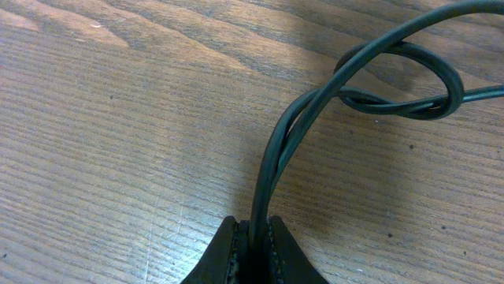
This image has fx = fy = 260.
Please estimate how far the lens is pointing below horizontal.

80 deg

